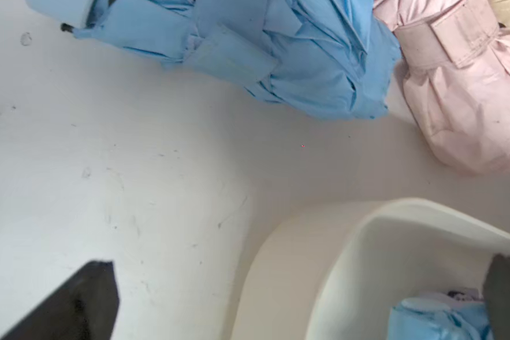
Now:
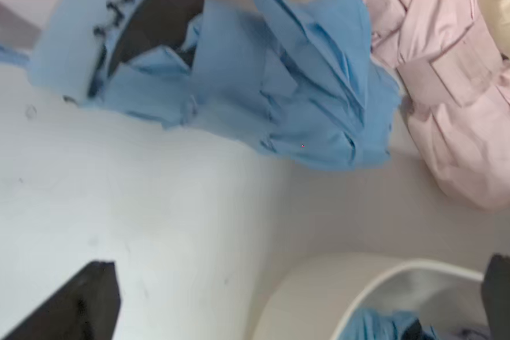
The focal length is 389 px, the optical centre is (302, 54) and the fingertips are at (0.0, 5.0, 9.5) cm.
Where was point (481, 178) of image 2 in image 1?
[475, 141]
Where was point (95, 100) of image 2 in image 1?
[94, 29]
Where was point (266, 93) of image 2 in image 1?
[269, 31]
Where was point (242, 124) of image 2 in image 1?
[243, 60]
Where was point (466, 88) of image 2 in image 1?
[464, 50]
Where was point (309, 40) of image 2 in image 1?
out of view
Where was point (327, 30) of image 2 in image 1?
out of view
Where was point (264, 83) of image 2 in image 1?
[267, 22]
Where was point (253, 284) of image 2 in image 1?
[246, 228]
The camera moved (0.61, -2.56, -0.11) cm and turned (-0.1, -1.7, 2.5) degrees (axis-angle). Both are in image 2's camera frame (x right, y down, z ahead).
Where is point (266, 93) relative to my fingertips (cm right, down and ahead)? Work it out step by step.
Match in image 1: (269, 31)
Lens distortion: small
Without the rotation = (269, 31) rotated by (0.1, 1.7, -2.5) degrees = (280, 32)
Parallax in y = 32 - 93 = -61 px
Pixels from centre = 32 - 54 = -22 px
Depth = (focal length · move down - pixels from centre · move ahead) / parallax = (389 · (-2.56) - (-22) · (-0.11)) / (-61) = (-995.84 - 2.42) / (-61) = -998.26 / (-61) = 16.4 cm
Right of the camera = (x - centre x) · depth / focal length = (266 - 302) · 16.4 / 389 = -1.5 cm
Down from the camera = (y - centre y) · depth / focal length = (93 - 54) · 16.4 / 389 = 1.6 cm
Offset = (right, down, depth) - fingertips = (-1.5, 1.6, 16.4) - (0.0, 5.0, 9.5) = (-1.5, -3.4, 6.9) cm
Would closing now pinch that exact spot? no
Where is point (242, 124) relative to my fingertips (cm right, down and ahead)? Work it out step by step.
Match in image 1: (243, 60)
Lens distortion: small
Without the rotation = (243, 60) rotated by (0.1, 1.7, -2.5) degrees = (255, 62)
Parallax in y = 62 - 124 = -62 px
Pixels from centre = 62 - 54 = 8 px
Depth = (focal length · move down - pixels from centre · move ahead) / parallax = (389 · (-2.56) - 8 · (-0.11)) / (-62) = (-995.84 - (-0.88)) / (-62) = -994.96 / (-62) = 16.0 cm
Right of the camera ≈ -2.5 cm
Down from the camera ≈ 2.7 cm
Offset = (right, down, depth) - fingertips = (-2.5, 2.7, 16.0) - (0.0, 5.0, 9.5) = (-2.5, -2.3, 6.5) cm
Would closing now pinch that exact spot? no
